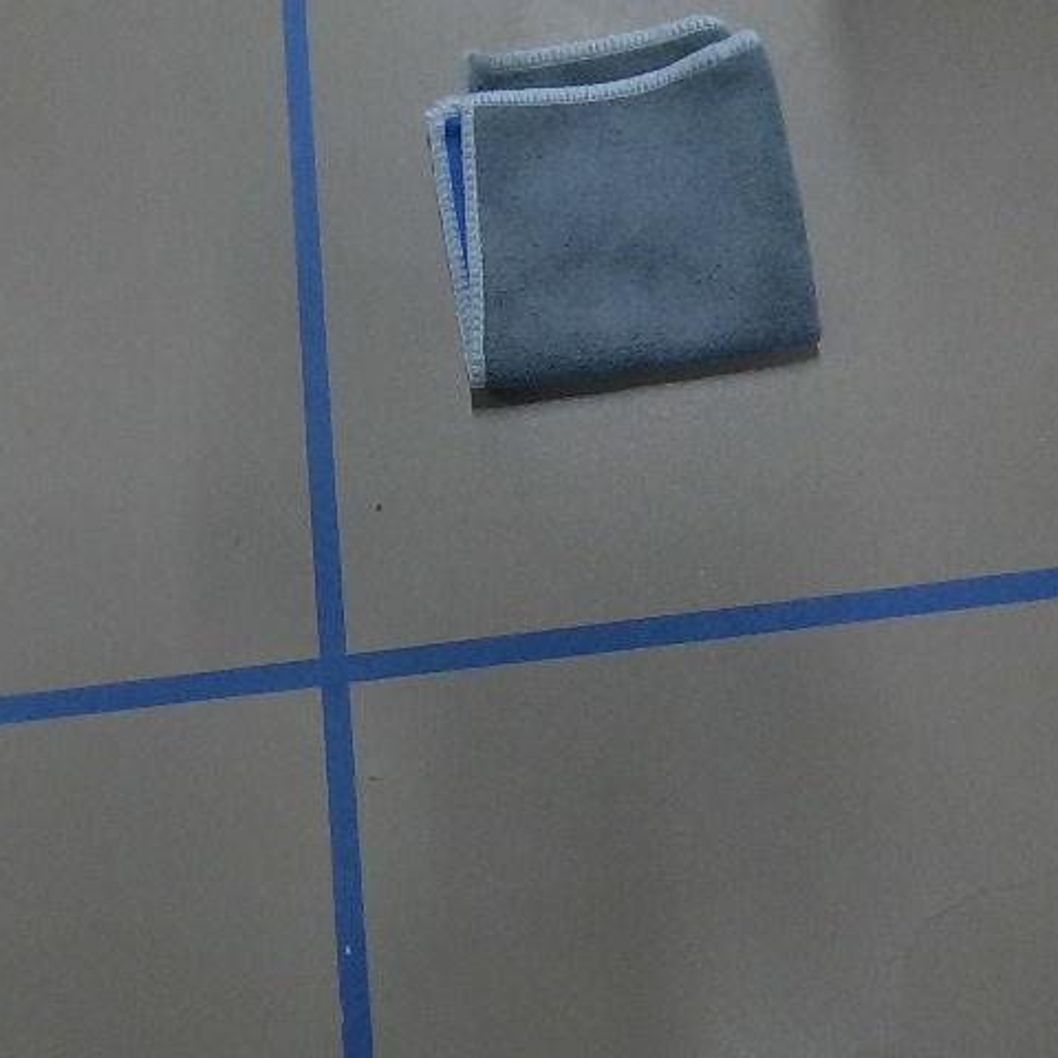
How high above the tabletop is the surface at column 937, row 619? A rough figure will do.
It's 0 cm up.
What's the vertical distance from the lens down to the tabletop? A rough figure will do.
The camera is at 35 cm.
